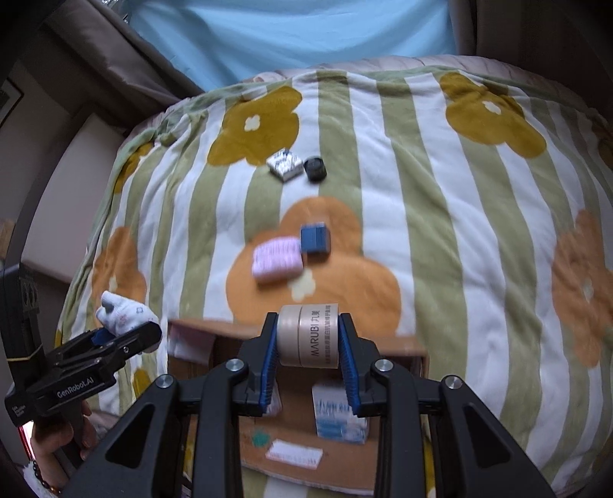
### Which sits in front relative to the camera, the beige tape roll near 308,335 or the spot at 390,162? Use a full sentence.
Of the beige tape roll near 308,335 and the spot at 390,162, the camera is closer to the beige tape roll near 308,335.

### I want to know how far the spot at 148,121 is from the camera. Use a full sentence.
From where the picture was taken, the spot at 148,121 is about 663 mm away.

### Report the depth value at the spot at 166,315. Use a full sentence.
From the viewpoint of this photo, the spot at 166,315 is 426 mm away.

### Depth of the white-and-blue carton near 339,415 from the viewer? Use a full sentence.
The white-and-blue carton near 339,415 appears at a camera distance of 239 mm.

### Of the two, the spot at 345,401 and the spot at 346,103, which is closest to the camera? Use a full sentence.
For the spot at 345,401 versus the spot at 346,103, closer to the camera is the spot at 345,401.

